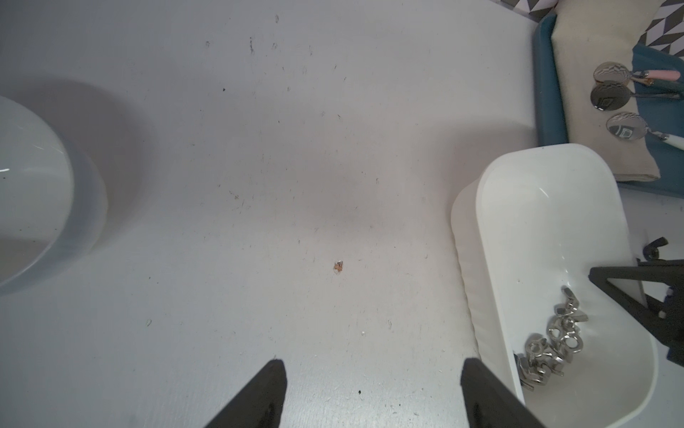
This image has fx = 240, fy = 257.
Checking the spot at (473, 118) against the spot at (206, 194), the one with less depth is the spot at (206, 194).
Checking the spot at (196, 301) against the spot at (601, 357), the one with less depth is the spot at (196, 301).
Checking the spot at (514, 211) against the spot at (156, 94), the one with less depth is the spot at (156, 94).
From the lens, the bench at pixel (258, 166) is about 234 millimetres away.
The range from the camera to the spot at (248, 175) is 231 millimetres.
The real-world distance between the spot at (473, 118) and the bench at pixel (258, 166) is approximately 265 millimetres.
